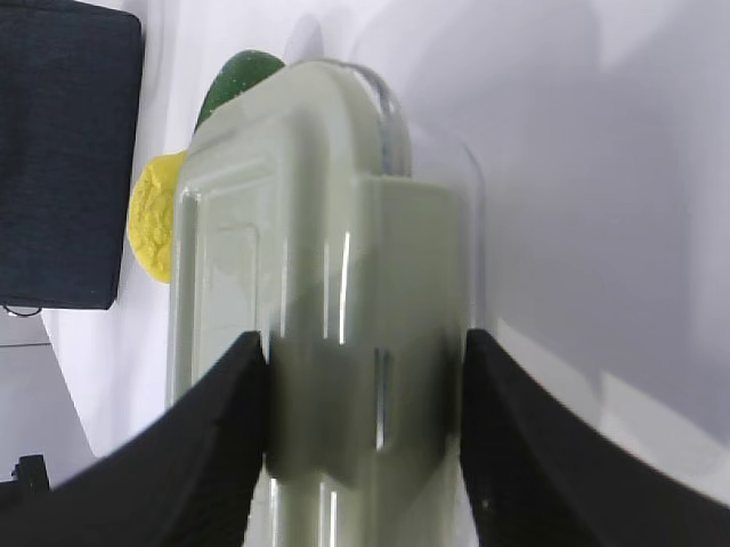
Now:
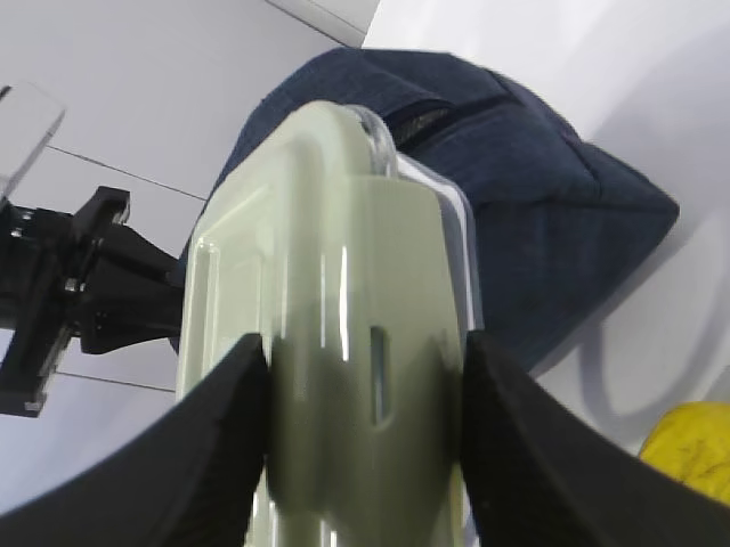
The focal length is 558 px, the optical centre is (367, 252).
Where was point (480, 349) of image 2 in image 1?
on the gripper
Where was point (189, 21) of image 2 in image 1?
out of view
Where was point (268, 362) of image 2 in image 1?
on the gripper
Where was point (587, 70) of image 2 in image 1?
out of view
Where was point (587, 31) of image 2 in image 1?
out of view
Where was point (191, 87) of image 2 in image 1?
out of view
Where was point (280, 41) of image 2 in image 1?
out of view
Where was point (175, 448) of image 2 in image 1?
on the gripper
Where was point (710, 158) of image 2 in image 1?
out of view
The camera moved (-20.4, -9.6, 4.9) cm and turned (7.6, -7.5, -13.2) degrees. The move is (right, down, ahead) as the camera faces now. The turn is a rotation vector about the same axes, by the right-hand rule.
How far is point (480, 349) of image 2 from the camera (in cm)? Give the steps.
In image 1: it moves with the camera, so can't triangulate
Estimated depth ≈ 10.6 cm
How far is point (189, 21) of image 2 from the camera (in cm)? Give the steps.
In image 1: out of view, so can't triangulate
Estimated depth ≈ 96.5 cm
